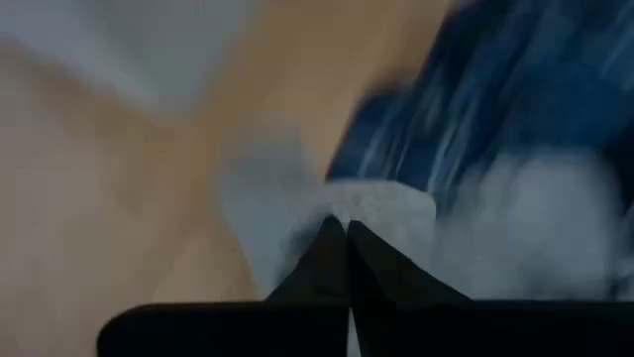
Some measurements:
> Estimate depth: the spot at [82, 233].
9.1 in
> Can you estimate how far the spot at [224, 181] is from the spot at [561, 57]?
10.5 in
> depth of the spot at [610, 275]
8.3 in
